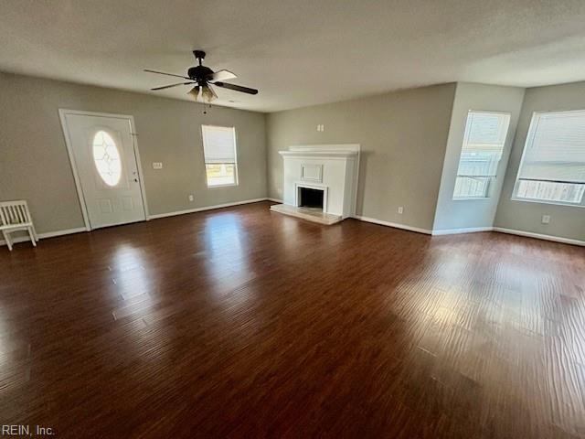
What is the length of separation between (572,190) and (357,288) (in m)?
4.08

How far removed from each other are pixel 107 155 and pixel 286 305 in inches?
172

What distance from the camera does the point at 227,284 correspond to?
2568mm

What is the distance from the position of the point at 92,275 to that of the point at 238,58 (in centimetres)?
306

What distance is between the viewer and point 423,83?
3623 mm

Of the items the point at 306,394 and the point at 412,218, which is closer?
the point at 306,394

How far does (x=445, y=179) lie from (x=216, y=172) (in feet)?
16.2

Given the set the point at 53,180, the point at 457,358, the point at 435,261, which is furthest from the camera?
the point at 53,180

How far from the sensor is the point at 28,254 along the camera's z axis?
3.28 m

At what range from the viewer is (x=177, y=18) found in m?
1.90

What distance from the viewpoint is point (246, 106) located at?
5.55 meters

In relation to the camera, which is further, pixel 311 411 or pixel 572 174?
pixel 572 174

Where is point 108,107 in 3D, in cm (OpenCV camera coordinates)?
(-325, -197, 411)

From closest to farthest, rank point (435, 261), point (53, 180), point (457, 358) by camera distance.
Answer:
point (457, 358) < point (435, 261) < point (53, 180)

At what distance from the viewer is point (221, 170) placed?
19.6 ft

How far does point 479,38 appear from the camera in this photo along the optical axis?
86.0 inches

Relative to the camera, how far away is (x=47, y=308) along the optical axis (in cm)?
217

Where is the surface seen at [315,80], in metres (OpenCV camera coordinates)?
(0.35, -2.08, 3.48)

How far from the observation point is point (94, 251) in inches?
135

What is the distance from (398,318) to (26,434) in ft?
8.07

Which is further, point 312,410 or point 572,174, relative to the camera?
point 572,174

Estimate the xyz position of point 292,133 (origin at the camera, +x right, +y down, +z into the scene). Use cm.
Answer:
(-1, -220, 599)

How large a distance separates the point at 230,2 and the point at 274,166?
16.4ft
